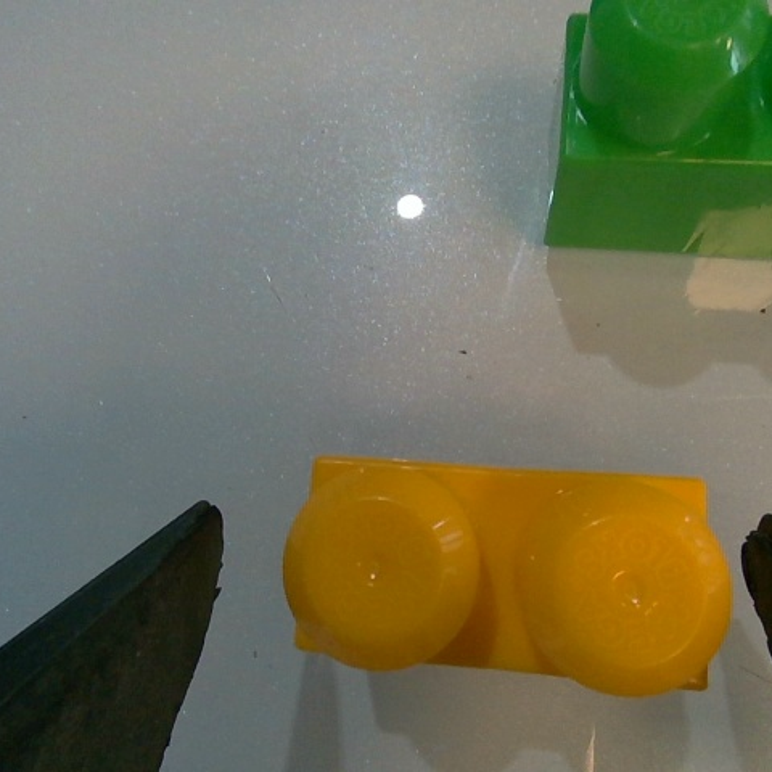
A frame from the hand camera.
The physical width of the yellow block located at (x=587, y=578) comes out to 2.8 cm.
